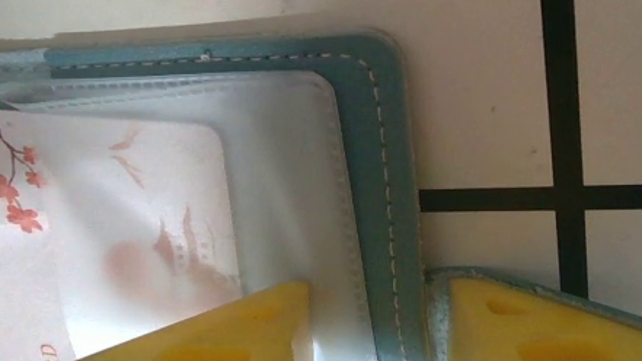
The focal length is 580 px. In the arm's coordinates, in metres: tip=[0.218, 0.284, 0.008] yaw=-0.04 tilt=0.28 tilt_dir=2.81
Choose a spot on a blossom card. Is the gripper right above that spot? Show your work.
Blossom card: at (93, 223)
Where the gripper would land: (382, 310)
Offset right in the picture ≈ -0.049 m
Offset up in the picture ≈ 0.013 m
Picture right, in the arm's axes = (cos(yaw), sin(yaw)) = (cos(-0.04), sin(-0.04)) = (0.999, -0.040)
Picture up, in the arm's axes = (-sin(yaw), cos(yaw)) = (0.040, 0.999)
Move = offset right * picture right + offset up * picture up = -0.049 * (0.999, -0.040) + 0.013 * (0.040, 0.999) = (-0.048, 0.015) m
Goal = tip + move = (0.218, 0.284) + (-0.048, 0.015) = (0.170, 0.299) m
Length of the move = sqrt((-0.048)^2 + 0.015^2) = 0.050 m
Lined up (within 0.02 m)? 0.050 >= 0.02, so no
